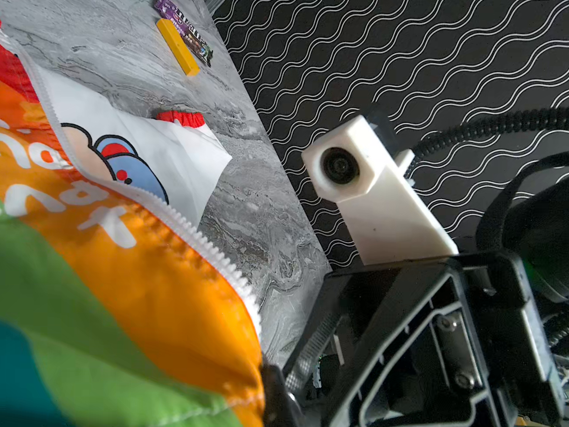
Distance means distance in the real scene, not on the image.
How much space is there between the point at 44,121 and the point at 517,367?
0.294m

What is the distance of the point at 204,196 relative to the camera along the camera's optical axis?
1.325ft

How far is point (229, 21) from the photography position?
2.430 feet

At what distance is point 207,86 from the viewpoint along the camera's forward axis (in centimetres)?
54.7

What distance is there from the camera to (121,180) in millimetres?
263

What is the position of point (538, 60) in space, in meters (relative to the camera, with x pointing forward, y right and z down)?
(0.516, 0.424, -0.239)

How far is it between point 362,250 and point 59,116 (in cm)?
26.7

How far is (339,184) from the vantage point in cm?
15.6

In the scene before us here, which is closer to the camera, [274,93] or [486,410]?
[486,410]

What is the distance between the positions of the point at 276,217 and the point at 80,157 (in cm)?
37.7

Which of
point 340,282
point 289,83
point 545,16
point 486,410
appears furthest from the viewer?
point 289,83

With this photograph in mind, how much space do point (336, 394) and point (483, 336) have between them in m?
0.080

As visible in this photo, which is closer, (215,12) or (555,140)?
(555,140)

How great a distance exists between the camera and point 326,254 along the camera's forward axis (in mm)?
762

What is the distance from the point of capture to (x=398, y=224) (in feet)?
0.501

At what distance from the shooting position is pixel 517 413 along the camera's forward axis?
133 mm

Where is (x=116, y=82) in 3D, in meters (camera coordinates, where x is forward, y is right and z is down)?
(0.357, -0.216, -0.157)
